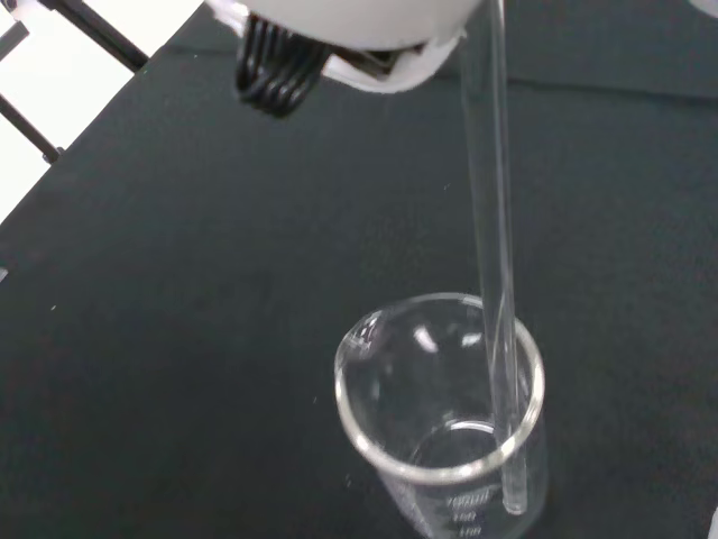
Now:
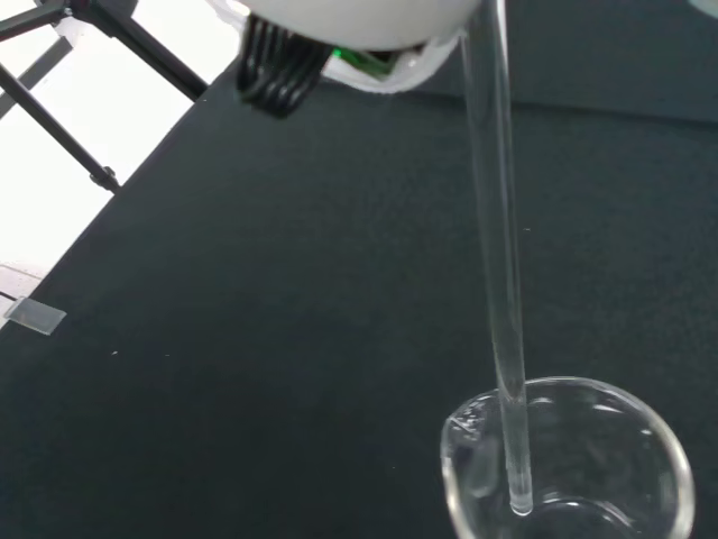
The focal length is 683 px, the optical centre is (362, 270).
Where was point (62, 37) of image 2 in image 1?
[18, 22]
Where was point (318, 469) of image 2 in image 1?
[243, 407]
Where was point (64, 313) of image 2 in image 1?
[6, 271]
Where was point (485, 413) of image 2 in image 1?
[376, 329]
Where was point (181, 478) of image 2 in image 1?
[114, 421]
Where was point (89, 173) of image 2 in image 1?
[41, 153]
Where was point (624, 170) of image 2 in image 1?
[535, 132]
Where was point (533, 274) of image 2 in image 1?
[448, 227]
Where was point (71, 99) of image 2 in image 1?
[27, 84]
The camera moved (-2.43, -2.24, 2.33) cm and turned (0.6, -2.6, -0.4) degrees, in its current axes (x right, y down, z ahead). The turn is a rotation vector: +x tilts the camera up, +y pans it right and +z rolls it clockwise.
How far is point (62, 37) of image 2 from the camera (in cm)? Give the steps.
Same point in image 1: (18, 22)
Lens distortion: small
Without the rotation = (18, 22) rotated by (-0.6, 2.6, 0.4) degrees = (59, 33)
Parallax in y = 33 - 37 = -4 px, too small to triangulate
Estimated depth ≈ 239.5 cm
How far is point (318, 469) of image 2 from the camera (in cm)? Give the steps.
Same point in image 1: (243, 407)
Lens distortion: small
Without the rotation = (243, 407) rotated by (-0.6, 2.6, 0.4) degrees = (274, 413)
Parallax in y = 413 - 469 = -56 px
Pixels from centre = 413 - 270 = 143 px
Depth = (focal length · move down - pixels from centre · move ahead) / parallax = (683 · (-2.24) - 143 · 2.33) / (-56) = (-1529.92 - 333.19) / (-56) = -1863.11 / (-56) = 33.3 cm
